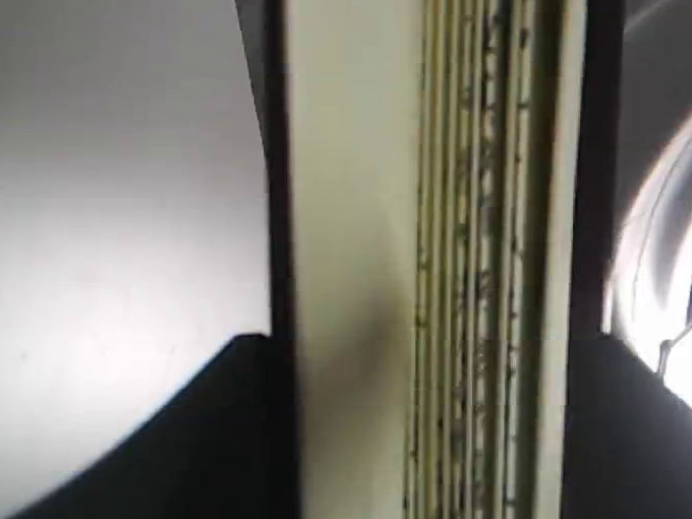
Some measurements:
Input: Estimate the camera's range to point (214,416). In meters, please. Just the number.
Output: 0.095
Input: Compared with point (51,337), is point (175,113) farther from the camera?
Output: Yes.
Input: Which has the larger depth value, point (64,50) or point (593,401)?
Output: point (64,50)
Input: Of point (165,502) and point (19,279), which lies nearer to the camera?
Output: point (165,502)
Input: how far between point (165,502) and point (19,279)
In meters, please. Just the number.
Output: 0.221
